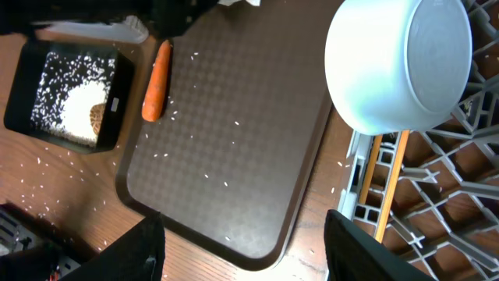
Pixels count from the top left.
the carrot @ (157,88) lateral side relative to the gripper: Left.
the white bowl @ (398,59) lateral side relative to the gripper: Right.
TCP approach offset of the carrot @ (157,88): 32 cm.
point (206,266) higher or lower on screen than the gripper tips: Lower.
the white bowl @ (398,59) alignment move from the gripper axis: Right: 9 cm, up: 5 cm.
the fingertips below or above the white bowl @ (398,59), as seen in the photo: Below.
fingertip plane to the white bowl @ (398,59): 9 cm.
